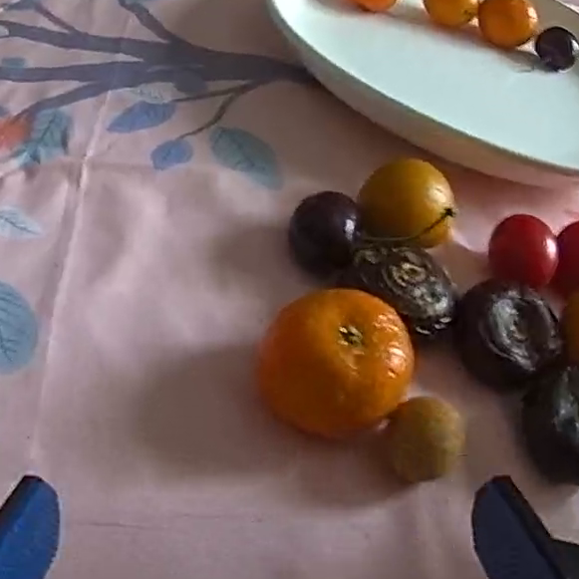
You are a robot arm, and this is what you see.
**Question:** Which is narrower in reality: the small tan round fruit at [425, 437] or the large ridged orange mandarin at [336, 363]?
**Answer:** The small tan round fruit

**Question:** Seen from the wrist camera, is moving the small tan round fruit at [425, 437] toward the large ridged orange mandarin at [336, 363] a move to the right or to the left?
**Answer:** Left

